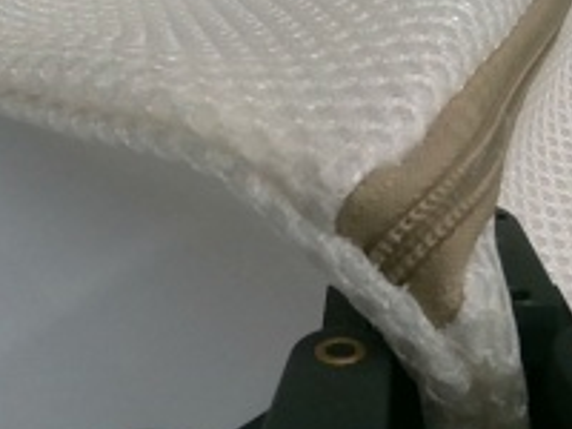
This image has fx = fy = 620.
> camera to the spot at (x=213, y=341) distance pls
About 12.2 centimetres
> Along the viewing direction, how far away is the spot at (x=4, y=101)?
About 9.7 centimetres
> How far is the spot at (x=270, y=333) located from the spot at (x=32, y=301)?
About 4.3 centimetres
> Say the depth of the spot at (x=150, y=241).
About 13.0 centimetres
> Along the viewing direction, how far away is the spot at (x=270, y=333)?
About 12.5 centimetres
